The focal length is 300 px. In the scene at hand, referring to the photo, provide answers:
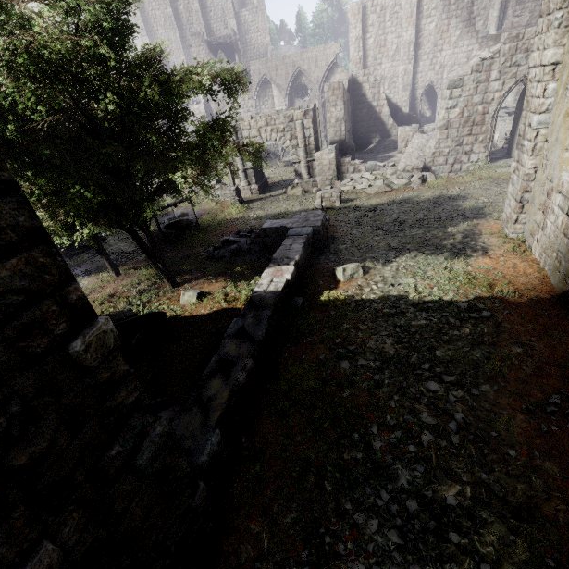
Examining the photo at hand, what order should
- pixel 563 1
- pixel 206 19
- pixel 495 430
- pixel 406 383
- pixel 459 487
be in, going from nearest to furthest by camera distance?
pixel 459 487, pixel 495 430, pixel 406 383, pixel 563 1, pixel 206 19

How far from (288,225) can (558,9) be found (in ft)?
28.7

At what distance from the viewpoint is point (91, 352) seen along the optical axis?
2.25 meters

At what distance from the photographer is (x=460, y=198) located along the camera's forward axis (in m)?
13.9

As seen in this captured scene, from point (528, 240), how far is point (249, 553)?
35.3ft

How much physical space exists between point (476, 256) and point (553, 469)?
655 cm

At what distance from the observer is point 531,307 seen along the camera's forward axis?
682 centimetres

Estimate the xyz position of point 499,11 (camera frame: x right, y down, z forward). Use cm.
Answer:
(2364, -3015, 3256)

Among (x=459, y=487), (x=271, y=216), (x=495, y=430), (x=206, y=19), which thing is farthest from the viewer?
(x=206, y=19)

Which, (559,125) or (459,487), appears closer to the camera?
(459,487)

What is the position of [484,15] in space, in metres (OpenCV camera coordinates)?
(22.60, -30.54, 33.43)

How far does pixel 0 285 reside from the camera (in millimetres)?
1764

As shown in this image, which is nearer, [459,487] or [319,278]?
[459,487]

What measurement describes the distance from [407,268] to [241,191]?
1543 cm

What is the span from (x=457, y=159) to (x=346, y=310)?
48.1 ft

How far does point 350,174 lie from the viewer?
19336 millimetres

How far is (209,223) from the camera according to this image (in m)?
17.1

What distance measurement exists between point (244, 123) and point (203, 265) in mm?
12291

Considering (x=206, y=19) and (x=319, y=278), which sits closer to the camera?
(x=319, y=278)

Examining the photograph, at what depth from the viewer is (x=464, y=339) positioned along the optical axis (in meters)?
6.35

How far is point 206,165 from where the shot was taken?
7012mm

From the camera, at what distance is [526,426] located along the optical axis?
459 cm

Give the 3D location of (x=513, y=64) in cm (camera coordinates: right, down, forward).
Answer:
(1100, -1064, 1424)
